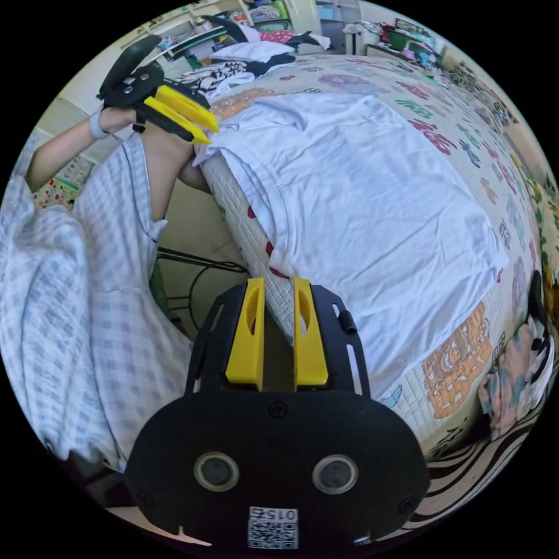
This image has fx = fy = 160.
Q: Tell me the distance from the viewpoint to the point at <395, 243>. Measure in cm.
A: 17.7 centimetres.
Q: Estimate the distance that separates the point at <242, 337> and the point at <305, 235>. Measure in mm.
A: 163 millimetres.
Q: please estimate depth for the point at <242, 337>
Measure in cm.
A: 7.4 centimetres.
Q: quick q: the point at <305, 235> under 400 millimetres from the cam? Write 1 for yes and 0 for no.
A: 1
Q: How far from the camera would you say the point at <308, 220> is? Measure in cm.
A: 20.2 centimetres.
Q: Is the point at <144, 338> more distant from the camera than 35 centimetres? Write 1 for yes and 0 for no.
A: 0
